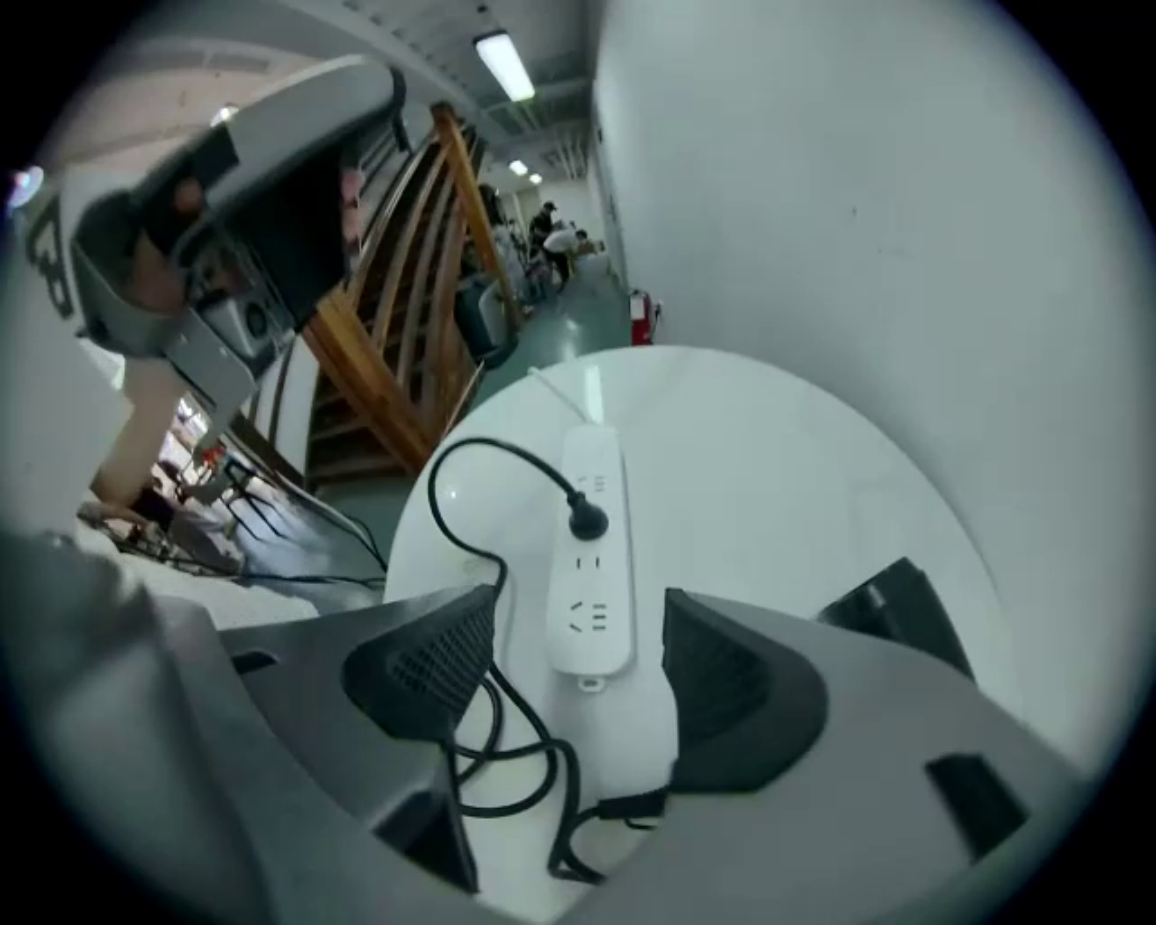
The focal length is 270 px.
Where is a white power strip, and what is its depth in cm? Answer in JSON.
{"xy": [591, 573], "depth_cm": 17.1}
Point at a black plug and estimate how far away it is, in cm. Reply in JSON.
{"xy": [587, 519], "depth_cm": 18.5}
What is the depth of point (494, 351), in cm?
227.9
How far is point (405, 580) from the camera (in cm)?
22.0
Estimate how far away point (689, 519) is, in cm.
21.2
